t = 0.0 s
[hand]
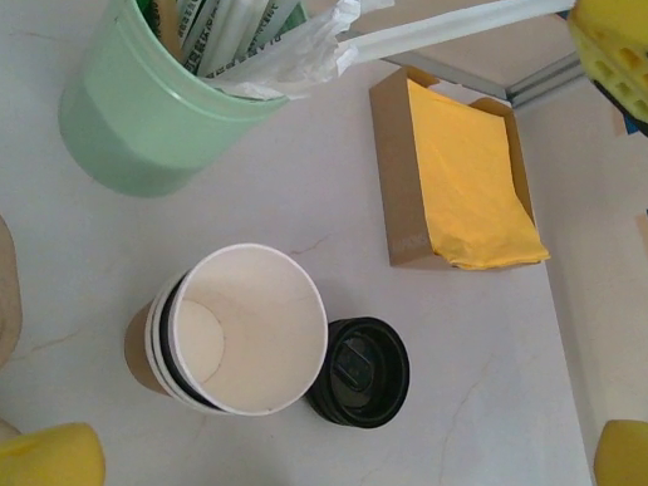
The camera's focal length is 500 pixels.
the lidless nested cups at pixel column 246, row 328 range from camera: 13.0 inches
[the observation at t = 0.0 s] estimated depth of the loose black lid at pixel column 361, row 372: 16.3 inches
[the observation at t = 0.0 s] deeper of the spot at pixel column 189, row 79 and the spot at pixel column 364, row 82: the spot at pixel column 364, row 82
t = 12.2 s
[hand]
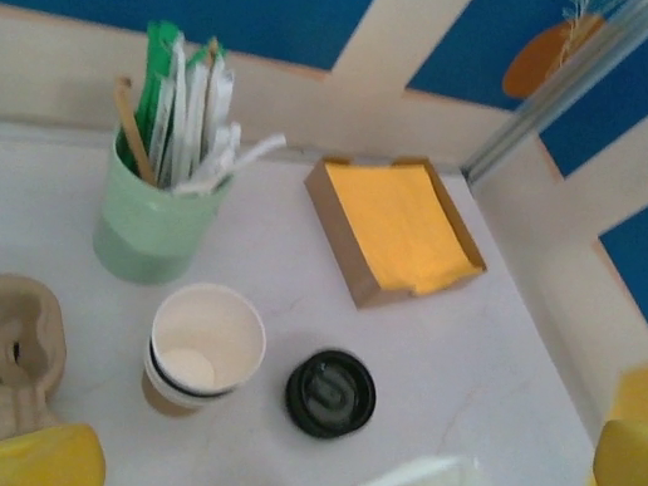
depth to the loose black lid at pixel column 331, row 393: 20.2 inches
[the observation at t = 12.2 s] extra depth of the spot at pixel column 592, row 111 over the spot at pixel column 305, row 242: 4.9 inches
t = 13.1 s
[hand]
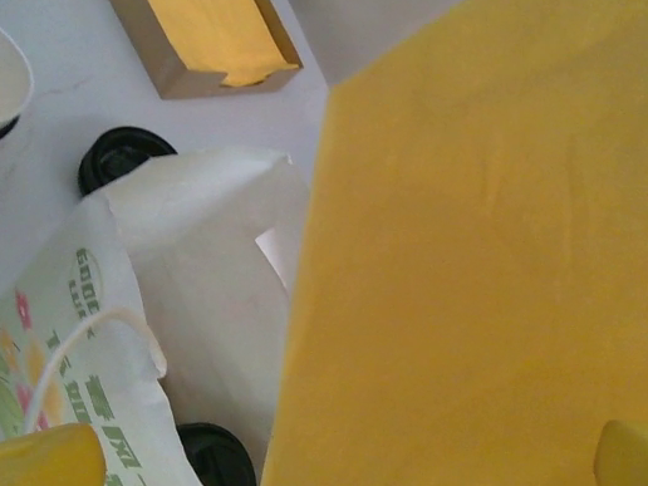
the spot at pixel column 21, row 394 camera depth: 11.6 inches
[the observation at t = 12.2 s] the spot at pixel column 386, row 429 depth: 21.9 inches
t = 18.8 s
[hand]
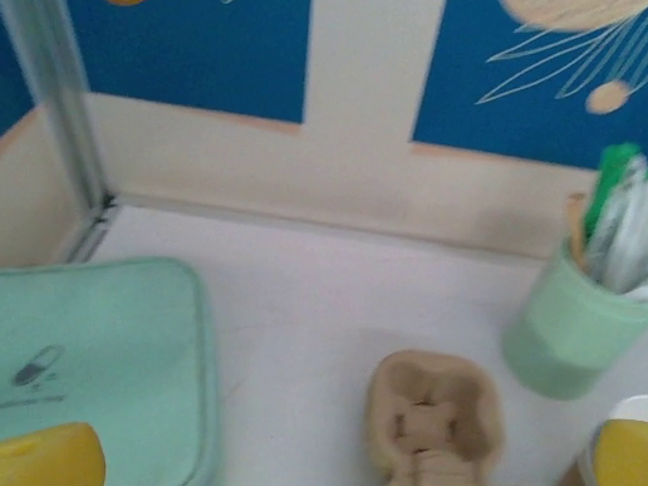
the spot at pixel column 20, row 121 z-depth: 20.7 inches
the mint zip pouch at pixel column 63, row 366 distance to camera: 14.8 inches
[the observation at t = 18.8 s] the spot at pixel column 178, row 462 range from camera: 12.9 inches
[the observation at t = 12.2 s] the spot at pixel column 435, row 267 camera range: 26.9 inches
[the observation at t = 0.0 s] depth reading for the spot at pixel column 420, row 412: 19.3 inches
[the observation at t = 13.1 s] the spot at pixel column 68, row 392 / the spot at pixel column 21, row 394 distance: 3.7 inches
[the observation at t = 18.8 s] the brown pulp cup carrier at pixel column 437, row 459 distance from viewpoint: 13.9 inches
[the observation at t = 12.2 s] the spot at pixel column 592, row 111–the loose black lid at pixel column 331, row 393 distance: 24.3 inches
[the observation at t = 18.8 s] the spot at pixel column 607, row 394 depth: 19.6 inches
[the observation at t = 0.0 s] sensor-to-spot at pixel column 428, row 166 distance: 20.8 inches
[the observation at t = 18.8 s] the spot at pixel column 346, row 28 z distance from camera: 19.4 inches
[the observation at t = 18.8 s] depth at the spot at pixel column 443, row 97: 20.8 inches
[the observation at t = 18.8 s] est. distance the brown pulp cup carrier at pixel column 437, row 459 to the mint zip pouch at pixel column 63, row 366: 11.4 inches
